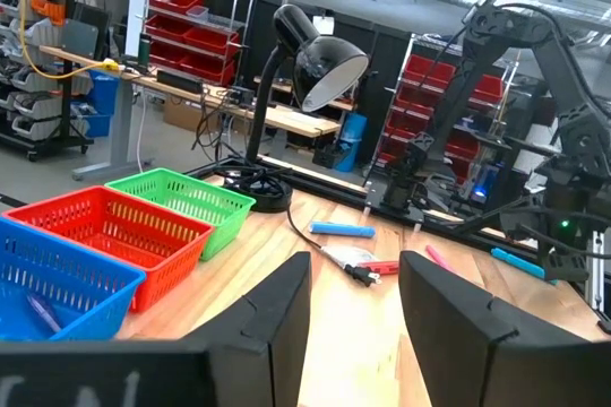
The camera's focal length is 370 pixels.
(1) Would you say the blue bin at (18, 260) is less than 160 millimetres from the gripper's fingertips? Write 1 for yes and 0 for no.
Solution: 0
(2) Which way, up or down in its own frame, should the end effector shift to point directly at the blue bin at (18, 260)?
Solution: down
